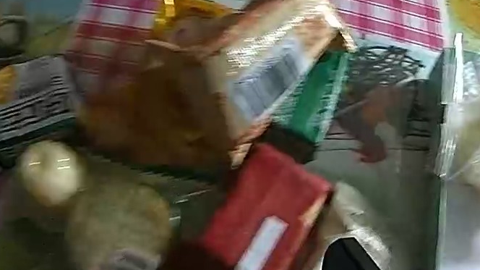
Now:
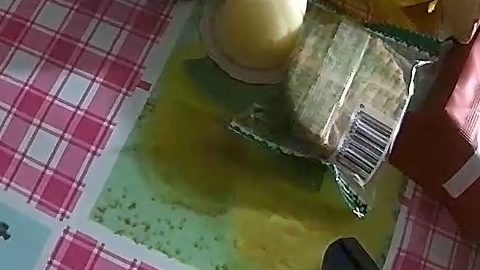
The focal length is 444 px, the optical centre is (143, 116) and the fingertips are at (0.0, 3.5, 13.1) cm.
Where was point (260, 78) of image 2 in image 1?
[63, 229]
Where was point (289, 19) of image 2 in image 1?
[58, 188]
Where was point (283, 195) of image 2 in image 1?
out of view
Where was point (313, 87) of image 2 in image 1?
[82, 238]
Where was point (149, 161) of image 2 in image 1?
out of view
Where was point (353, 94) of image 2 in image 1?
[117, 238]
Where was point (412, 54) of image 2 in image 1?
[185, 188]
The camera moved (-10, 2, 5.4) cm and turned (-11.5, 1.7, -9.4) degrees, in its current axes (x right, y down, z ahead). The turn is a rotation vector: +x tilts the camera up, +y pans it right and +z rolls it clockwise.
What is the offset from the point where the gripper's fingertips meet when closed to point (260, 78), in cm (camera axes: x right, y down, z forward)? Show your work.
Match in image 1: (63, 229)
Lens distortion: small
Without the rotation = (63, 229) rotated by (11.5, -1.7, 9.4) degrees = (42, 123)
Parallax in x = 42 - 260 = -218 px
Pixels from centre = 42 - 143 = -101 px
Depth = (focal length × move right - pixels from centre × move ahead) / parallax = (444 × (-10) - (-101) × 5.4) / (-218) = (-4440 - (-545.4)) / (-218) = -3894.6 / (-218) = 17.9 cm
Right of the camera ≈ 4.9 cm
Down from the camera ≈ -1.6 cm
Offset = (right, down, depth) - fingertips = (4.9, -1.6, 17.9) - (0.0, 3.5, 13.1) = (4.9, -5.1, 4.8) cm
Between the fingers? no
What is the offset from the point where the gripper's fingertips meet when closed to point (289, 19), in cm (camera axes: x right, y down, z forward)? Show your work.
Match in image 1: (58, 188)
Lens distortion: large, but it mostly cancels out here
Without the rotation = (58, 188) rotated by (11.5, -1.7, 9.4) degrees = (42, 83)
Parallax in x = 42 - 289 = -247 px
Pixels from centre = 42 - 143 = -101 px
Depth = (focal length × move right - pixels from centre × move ahead) / parallax = (444 × (-10) - (-101) × 5.4) / (-247) = (-4440 - (-545.4)) / (-247) = -3894.6 / (-247) = 15.8 cm
Right of the camera ≈ 5.5 cm
Down from the camera ≈ -3.6 cm
Offset = (right, down, depth) - fingertips = (5.5, -3.6, 15.8) - (0.0, 3.5, 13.1) = (5.5, -7.1, 2.7) cm
Between the fingers? no
